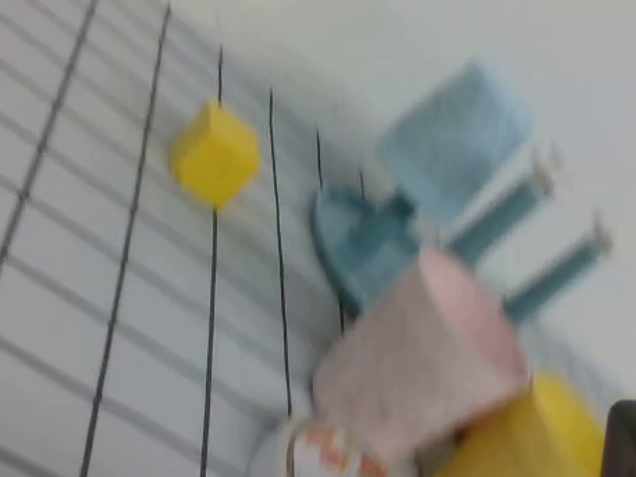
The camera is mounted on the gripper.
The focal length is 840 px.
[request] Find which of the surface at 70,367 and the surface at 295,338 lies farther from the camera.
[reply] surface at 295,338
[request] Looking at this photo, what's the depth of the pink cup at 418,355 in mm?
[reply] 386
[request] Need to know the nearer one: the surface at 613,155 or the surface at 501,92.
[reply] surface at 501,92
